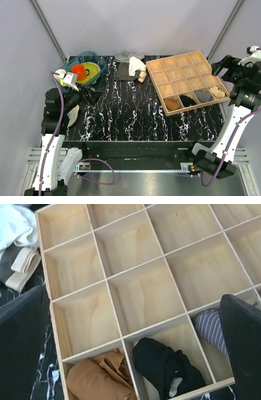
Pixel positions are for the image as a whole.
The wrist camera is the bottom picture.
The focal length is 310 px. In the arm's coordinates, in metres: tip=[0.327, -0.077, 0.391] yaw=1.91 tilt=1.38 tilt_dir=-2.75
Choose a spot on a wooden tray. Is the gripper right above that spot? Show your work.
Wooden tray: pixel (116, 278)
Spot straight below the gripper: (194, 382)
Error right in the image: about -0.119 m
Error up in the image: about 0.177 m
Image right, in the arm's axes = (cos(yaw), sin(yaw)) = (cos(1.91), sin(1.91)) = (-0.333, 0.943)
Image up, in the arm's axes = (-sin(yaw), cos(yaw)) = (-0.943, -0.333)
Move = error right * image right + error up * image up = -0.119 * (-0.333, 0.943) + 0.177 * (-0.943, -0.333) = (-0.127, -0.171) m
New position = tip + move = (0.327, -0.077) + (-0.127, -0.171) = (0.200, -0.248) m
Distance to move = sqrt((-0.127)^2 + (-0.171)^2) = 0.213 m
Lined up (within 0.02 m)? 0.213 >= 0.02, so no
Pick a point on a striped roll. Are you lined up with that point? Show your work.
Striped roll: pixel (213, 329)
Spot straight below the gripper: (194, 382)
Error right in the image: about 0.035 m
Error up in the image: about 0.070 m
Image right, in the arm's axes = (cos(yaw), sin(yaw)) = (cos(1.91), sin(1.91)) = (-0.333, 0.943)
Image up, in the arm's axes = (-sin(yaw), cos(yaw)) = (-0.943, -0.333)
Move = error right * image right + error up * image up = 0.035 * (-0.333, 0.943) + 0.070 * (-0.943, -0.333) = (-0.078, 0.010) m
New position = tip + move = (0.327, -0.077) + (-0.078, 0.010) = (0.249, -0.067) m
Distance to move = sqrt((-0.078)^2 + 0.010^2) = 0.079 m
Lined up (within 0.02 m)? 0.079 >= 0.02, so no
